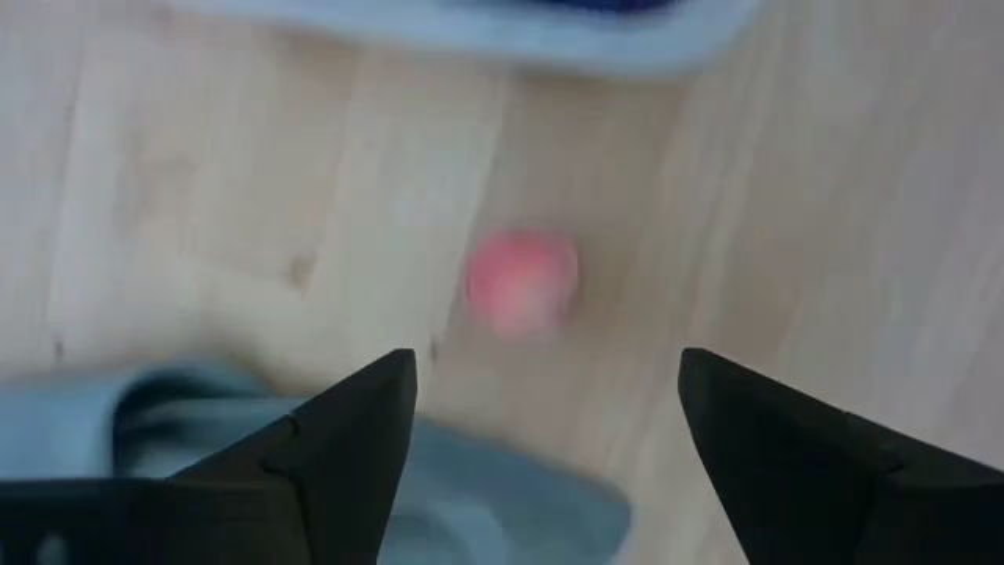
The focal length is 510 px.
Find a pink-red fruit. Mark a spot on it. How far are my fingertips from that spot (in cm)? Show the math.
Where the fingertips would meet: pixel (553, 375), depth ~ 11.0 cm
Pink-red fruit: pixel (521, 283), depth ~ 13.9 cm
Forward = object depth - fingertip depth = 13.9 - 11.0 = 2.9 cm
Right of the fingertips ~ -0.6 cm
Down from the fingertips ~ -2.0 cm
Distance = sqrt(forward**2 + right**2 + down**2) = sqrt(2.9**2 + (-0.6)**2 + (-2.0)**2) = 3.6 cm
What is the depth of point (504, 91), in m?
0.147
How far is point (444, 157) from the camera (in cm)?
15.2
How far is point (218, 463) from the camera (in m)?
0.060
